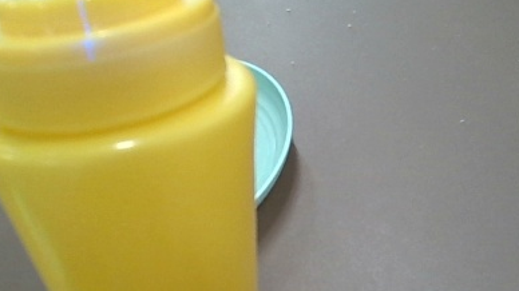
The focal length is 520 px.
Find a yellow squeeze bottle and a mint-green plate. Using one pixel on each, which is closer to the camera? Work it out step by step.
Yellow squeeze bottle: pixel (114, 152), depth ~ 6.1 cm
Mint-green plate: pixel (274, 119), depth ~ 36.4 cm
Compare the depths: 6.1 < 36.4
Closer to the camera: yellow squeeze bottle
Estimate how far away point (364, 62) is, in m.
0.40
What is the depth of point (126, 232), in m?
0.07
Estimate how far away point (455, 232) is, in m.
0.29
